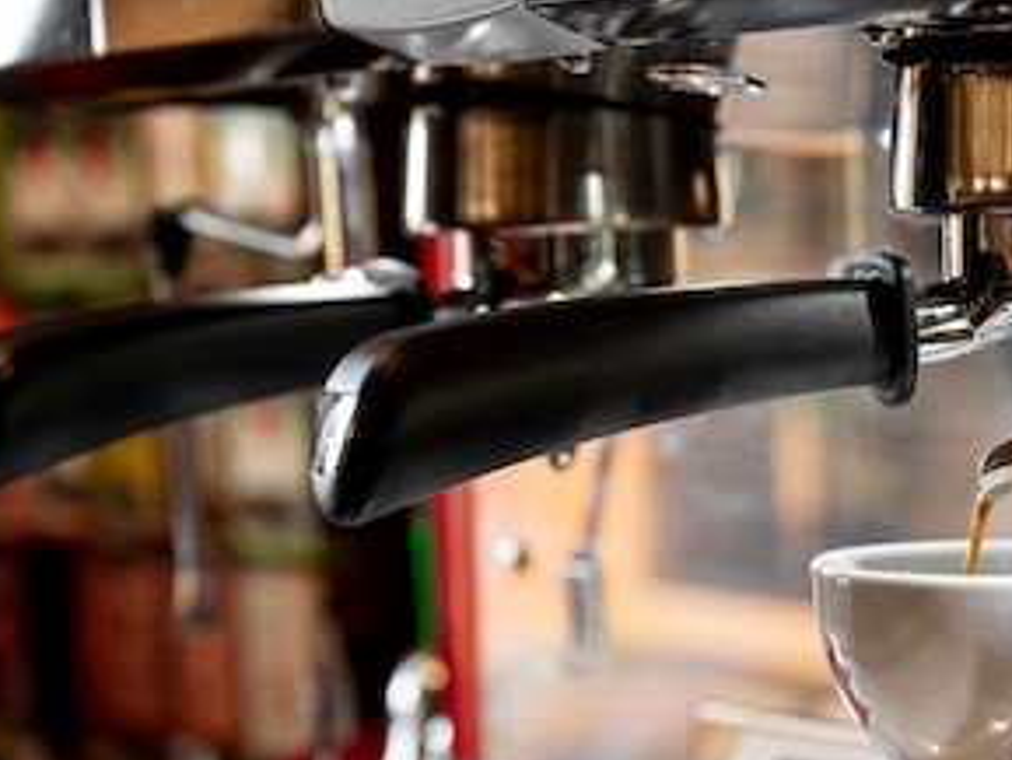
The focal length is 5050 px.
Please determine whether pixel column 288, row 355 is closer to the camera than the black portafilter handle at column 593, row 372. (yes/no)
No.
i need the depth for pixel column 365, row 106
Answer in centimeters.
121cm.
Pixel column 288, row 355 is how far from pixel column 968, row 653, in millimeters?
228mm.
